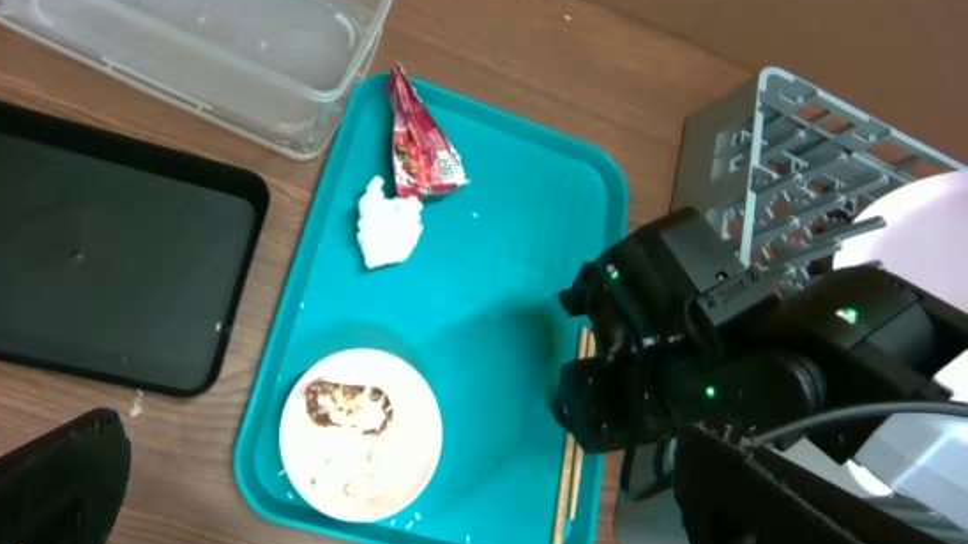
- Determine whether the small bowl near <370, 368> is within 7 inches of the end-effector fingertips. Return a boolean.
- False
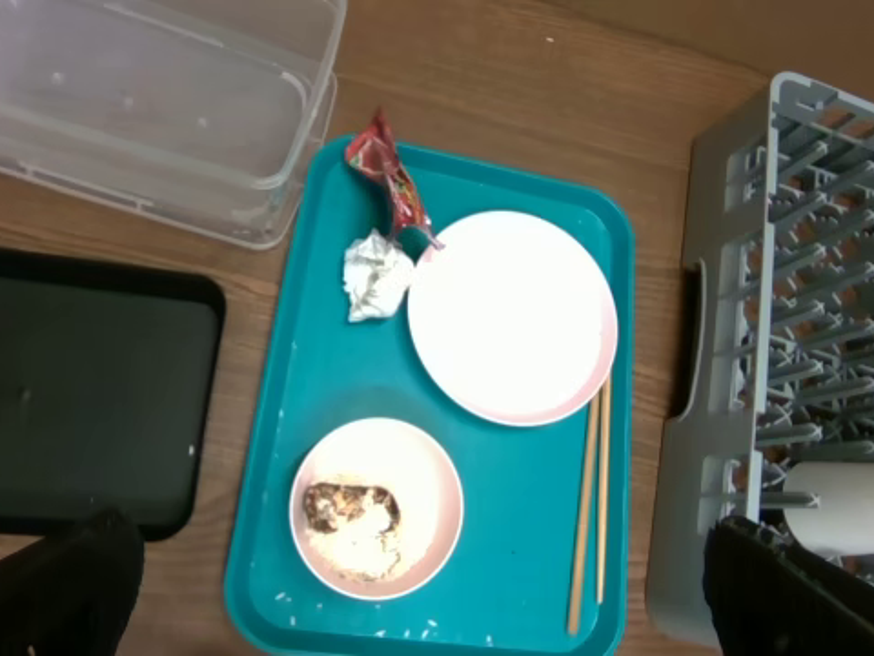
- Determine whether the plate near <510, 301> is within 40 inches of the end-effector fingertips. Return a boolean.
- True
